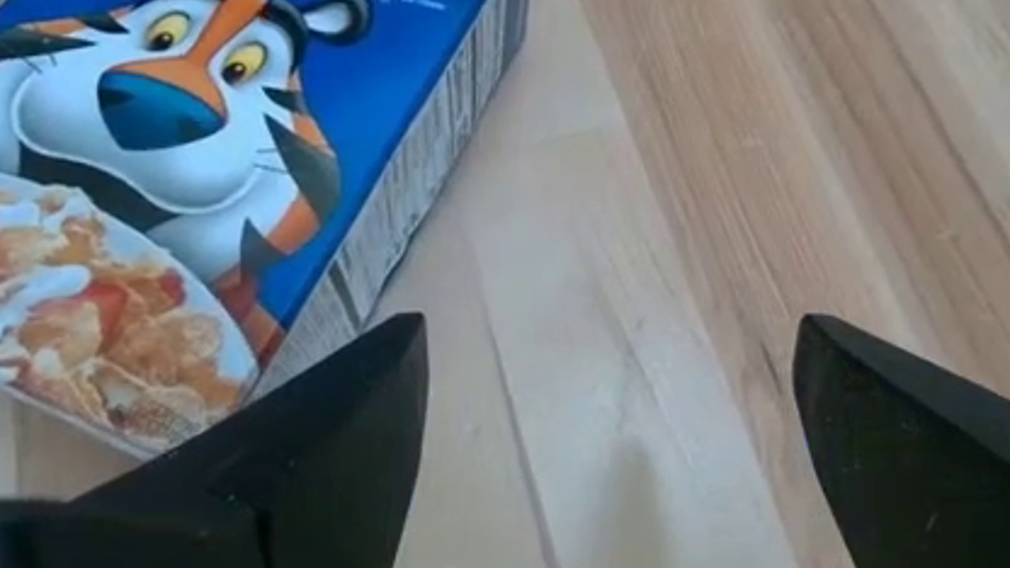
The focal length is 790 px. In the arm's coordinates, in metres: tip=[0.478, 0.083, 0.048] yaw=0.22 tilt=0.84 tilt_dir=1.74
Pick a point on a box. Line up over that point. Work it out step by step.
Box: pixel (125, 212)
Where the gripper would land: (584, 427)
Offset right in the image: about -0.073 m
Offset up in the image: about 0.021 m
Image right, in the arm's axes = (cos(yaw), sin(yaw)) = (cos(0.22), sin(0.22)) = (0.976, 0.218)
Image up, in the arm's axes = (-sin(yaw), cos(yaw)) = (-0.218, 0.976)
Move = offset right * image right + offset up * image up = -0.073 * (0.976, 0.218) + 0.021 * (-0.218, 0.976) = (-0.076, 0.005) m
Target = tip + move = (0.478, 0.083) + (-0.076, 0.005) = (0.402, 0.088) m
Length of the move = sqrt((-0.076)^2 + 0.005^2) = 0.076 m
Lined up before the move (within 0.02 m)? 0.076 >= 0.02, so no
